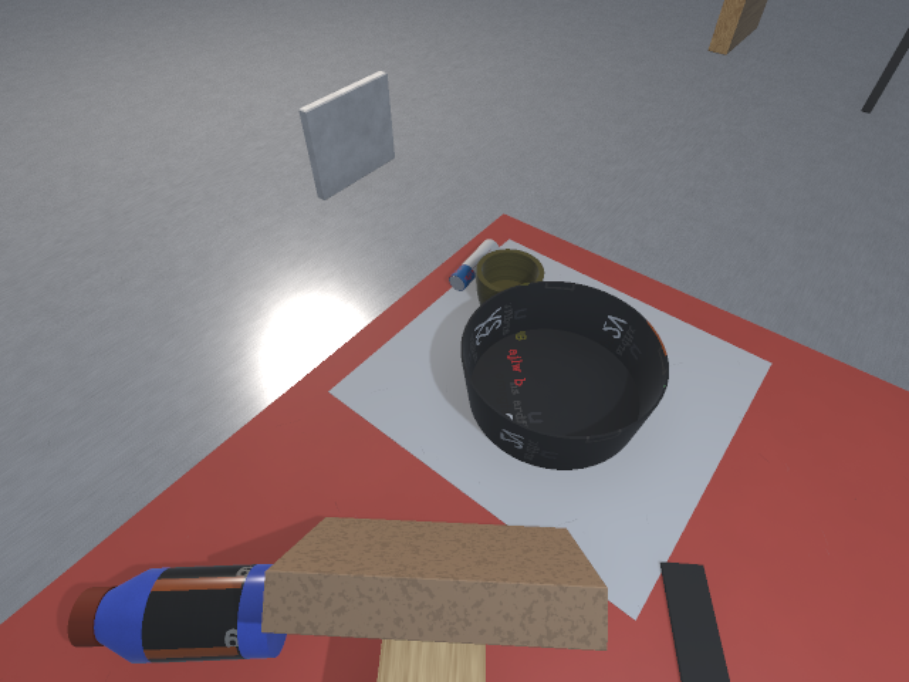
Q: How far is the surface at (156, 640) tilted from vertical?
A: ~43 deg
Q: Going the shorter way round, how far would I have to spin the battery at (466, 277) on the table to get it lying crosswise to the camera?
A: ~57 deg
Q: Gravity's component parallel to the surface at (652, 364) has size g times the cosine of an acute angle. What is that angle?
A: ~7 deg
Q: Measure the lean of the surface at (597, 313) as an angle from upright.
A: ~7 deg
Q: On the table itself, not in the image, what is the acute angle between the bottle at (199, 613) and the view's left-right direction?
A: ~2 deg
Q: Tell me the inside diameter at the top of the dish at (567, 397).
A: ~0.146 m
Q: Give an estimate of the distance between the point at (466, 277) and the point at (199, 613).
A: ~0.332 m
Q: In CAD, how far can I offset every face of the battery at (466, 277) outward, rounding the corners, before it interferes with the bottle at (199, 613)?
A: ~0.282 m
